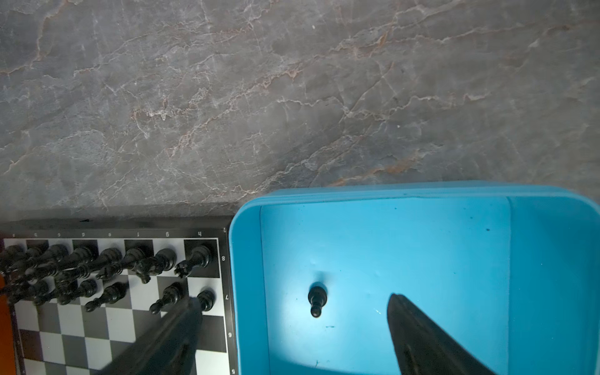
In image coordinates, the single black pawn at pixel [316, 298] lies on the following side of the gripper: right.
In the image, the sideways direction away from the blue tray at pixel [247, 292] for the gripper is right.
